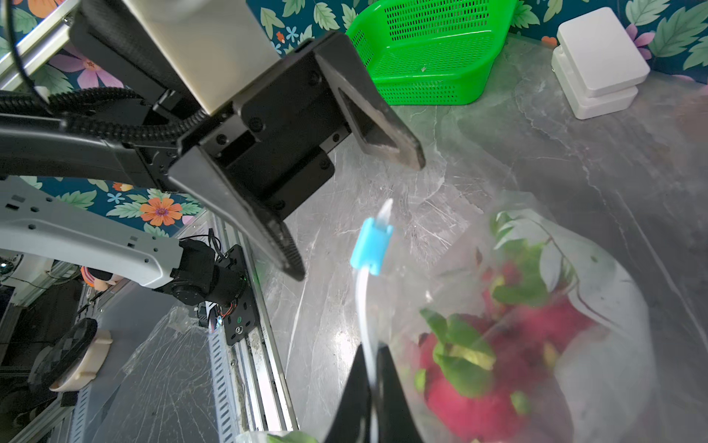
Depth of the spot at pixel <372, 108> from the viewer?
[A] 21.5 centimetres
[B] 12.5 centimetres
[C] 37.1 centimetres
[B] 12.5 centimetres
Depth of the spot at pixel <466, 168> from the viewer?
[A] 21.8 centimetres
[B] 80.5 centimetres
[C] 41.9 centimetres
[C] 41.9 centimetres
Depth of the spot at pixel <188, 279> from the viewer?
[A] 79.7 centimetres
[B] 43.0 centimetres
[B] 43.0 centimetres
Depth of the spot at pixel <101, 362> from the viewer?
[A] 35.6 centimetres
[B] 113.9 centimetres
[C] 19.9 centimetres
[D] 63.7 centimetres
[D] 63.7 centimetres
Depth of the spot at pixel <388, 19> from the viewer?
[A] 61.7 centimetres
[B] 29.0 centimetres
[A] 61.7 centimetres
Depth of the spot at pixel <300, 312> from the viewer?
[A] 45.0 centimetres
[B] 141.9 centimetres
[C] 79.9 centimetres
[A] 45.0 centimetres
